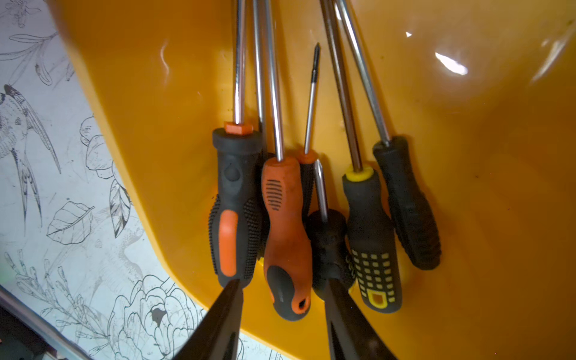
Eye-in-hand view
Input: After a 5.2 centimetres push forward along its pointing axis, is the end effector still shy of the black-and-yellow screwdriver at (370,228)? Yes or no?
Output: No
Input: In the left-right direction, how far is the black-and-yellow screwdriver at (370,228) from the fingers? Tell me briefly.
Output: Just about 4.7 centimetres to the right.
Input: In its own camera frame, must the tool tip rise or drop to point straight at the black-and-yellow screwdriver at (370,228)? Answer in a sentence.
Output: Move the hand up.
